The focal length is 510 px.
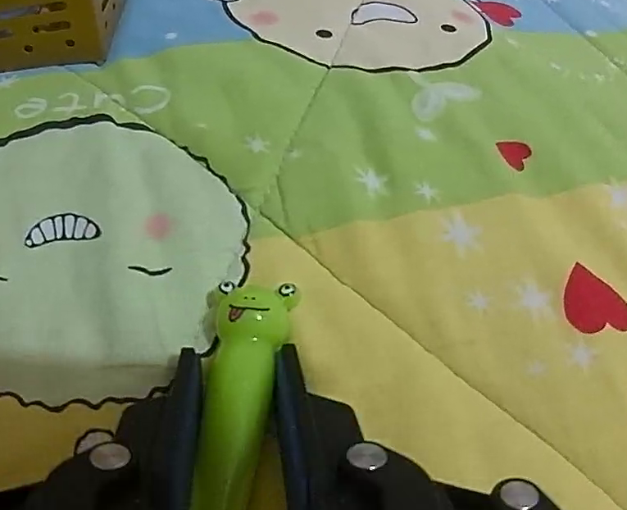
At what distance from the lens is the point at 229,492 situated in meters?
0.10

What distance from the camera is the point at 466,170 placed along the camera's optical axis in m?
0.17

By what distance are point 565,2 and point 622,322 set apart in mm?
242

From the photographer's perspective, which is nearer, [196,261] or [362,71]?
[196,261]

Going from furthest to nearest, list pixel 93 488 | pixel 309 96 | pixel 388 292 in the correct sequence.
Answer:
1. pixel 309 96
2. pixel 388 292
3. pixel 93 488

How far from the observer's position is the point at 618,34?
0.25m

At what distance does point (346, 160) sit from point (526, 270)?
70 millimetres

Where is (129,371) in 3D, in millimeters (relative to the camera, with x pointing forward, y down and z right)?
(121, 30, -46)

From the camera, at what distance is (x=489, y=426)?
118 millimetres

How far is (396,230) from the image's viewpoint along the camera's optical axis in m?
0.15

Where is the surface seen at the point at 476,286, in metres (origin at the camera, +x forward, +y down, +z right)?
(0.142, 0.009, 0.048)

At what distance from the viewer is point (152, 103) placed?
0.19 m

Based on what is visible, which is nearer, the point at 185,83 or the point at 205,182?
the point at 205,182

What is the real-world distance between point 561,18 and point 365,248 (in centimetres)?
22.7

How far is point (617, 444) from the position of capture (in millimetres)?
114

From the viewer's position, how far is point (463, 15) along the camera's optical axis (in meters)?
0.25

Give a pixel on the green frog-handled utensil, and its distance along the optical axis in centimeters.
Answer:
[238, 430], 10.3 centimeters

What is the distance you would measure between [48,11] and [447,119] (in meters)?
0.18
